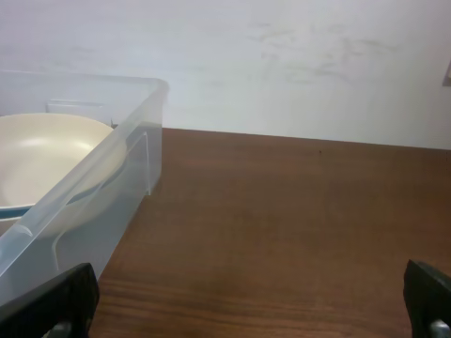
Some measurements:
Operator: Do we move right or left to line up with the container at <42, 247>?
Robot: Left.
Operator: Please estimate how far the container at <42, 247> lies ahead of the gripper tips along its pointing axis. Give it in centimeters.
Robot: About 7.1cm.
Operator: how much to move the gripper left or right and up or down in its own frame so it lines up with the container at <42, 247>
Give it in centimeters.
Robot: Left 11.9cm / down 4.6cm.
